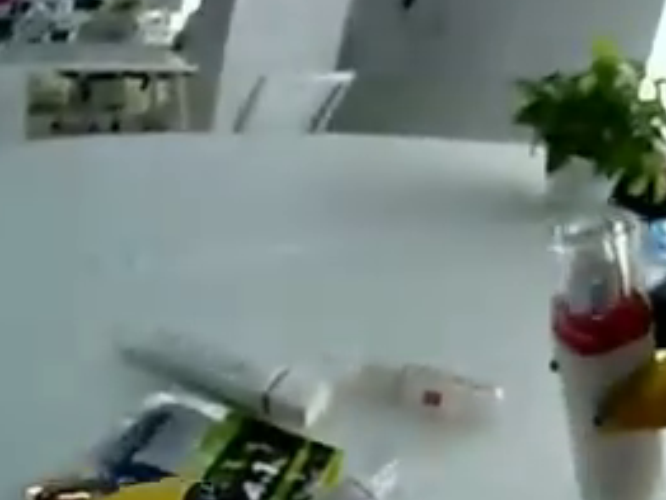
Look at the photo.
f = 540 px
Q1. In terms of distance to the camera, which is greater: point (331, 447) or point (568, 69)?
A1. Point (568, 69)

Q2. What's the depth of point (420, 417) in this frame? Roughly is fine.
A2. 42 cm

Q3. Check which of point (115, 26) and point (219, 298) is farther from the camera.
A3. Point (115, 26)

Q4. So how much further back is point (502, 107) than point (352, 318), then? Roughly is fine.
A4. 213 cm

